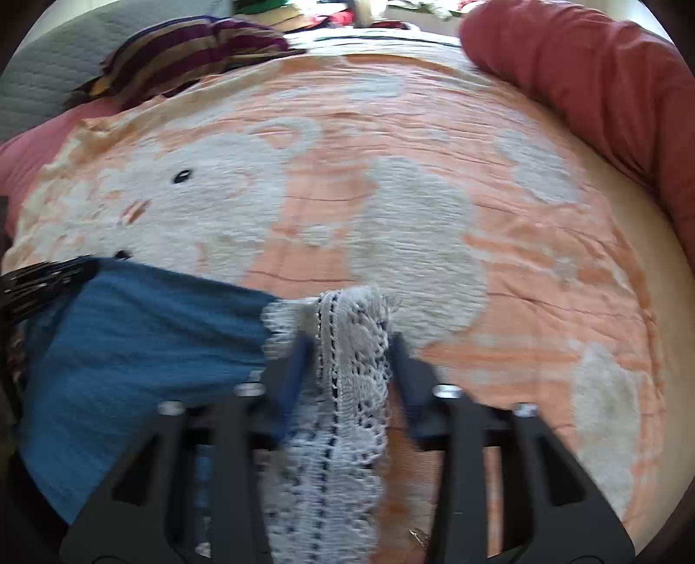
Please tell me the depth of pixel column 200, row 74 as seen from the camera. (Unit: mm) 480 millimeters
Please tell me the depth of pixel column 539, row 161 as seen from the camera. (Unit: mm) 217 millimeters
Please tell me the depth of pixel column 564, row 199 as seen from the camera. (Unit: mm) 180 millimeters
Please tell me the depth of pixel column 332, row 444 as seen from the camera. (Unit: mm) 85 millimeters
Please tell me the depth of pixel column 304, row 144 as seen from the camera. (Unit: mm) 244 millimeters
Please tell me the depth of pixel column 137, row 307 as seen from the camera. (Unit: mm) 130 millimeters
